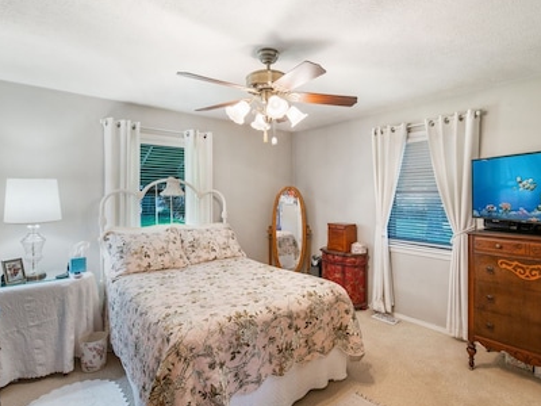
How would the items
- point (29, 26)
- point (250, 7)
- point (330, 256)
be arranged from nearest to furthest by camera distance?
point (250, 7), point (29, 26), point (330, 256)

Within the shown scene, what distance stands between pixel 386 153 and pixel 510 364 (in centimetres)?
233

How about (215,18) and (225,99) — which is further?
(225,99)

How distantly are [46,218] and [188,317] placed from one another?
163 centimetres

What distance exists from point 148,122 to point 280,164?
197cm

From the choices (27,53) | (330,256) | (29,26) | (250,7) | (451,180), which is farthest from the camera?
(330,256)

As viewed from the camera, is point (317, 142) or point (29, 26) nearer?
point (29, 26)

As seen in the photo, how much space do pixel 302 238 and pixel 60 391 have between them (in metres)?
3.04

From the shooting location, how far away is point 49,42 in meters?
2.21

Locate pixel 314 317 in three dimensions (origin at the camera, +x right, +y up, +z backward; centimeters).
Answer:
(33, -81, -227)

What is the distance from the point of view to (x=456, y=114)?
2.97 m

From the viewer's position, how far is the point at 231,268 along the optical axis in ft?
10.1

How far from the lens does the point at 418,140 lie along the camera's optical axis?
11.3 feet

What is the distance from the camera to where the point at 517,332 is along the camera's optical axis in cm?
222

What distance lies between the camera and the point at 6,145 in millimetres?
2996

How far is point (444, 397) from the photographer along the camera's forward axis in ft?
7.30

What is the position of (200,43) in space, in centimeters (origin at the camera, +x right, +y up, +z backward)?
(-45, 106, -212)

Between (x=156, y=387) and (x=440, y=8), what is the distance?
8.15 feet

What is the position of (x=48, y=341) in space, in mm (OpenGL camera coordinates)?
(-1744, -1094, -2697)

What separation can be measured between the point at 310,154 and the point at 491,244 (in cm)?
281

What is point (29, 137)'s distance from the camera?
122 inches

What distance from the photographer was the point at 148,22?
6.18 ft

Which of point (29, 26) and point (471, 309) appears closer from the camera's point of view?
point (29, 26)
